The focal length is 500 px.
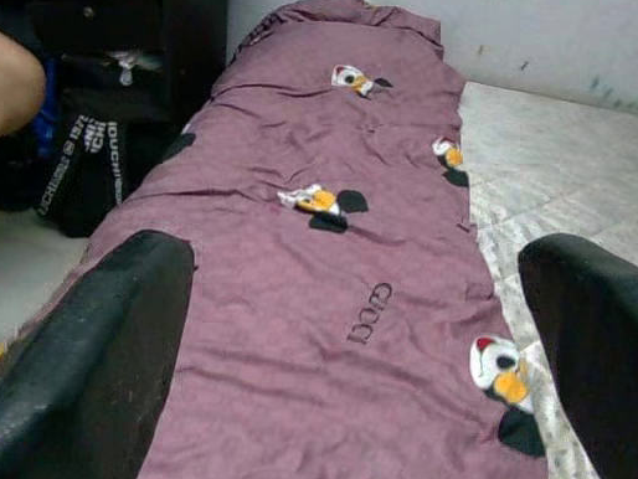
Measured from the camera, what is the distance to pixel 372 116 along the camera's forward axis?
969 mm

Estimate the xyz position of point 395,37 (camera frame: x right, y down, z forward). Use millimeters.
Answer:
(183, -484, 1192)

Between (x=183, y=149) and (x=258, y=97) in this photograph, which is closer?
(x=183, y=149)

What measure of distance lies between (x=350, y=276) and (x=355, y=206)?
153mm

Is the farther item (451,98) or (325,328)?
(451,98)

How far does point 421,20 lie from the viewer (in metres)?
1.238

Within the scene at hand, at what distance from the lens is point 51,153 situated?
3.710ft

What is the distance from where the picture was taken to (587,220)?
2.782 feet

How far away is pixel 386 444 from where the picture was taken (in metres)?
0.452

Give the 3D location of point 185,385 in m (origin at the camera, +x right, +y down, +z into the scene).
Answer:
(-0.123, 0.135, 0.473)

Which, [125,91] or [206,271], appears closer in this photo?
[206,271]

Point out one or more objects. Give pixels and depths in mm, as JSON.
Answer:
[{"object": "quilt", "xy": [334, 248], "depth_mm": 663}]

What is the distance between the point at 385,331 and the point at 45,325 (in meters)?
0.513

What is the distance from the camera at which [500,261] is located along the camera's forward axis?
2.383 ft

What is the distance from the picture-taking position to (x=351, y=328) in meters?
0.555

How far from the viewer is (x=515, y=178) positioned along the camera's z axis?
36.60 inches

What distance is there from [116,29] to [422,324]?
89.6 cm

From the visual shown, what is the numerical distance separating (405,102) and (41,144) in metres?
0.879
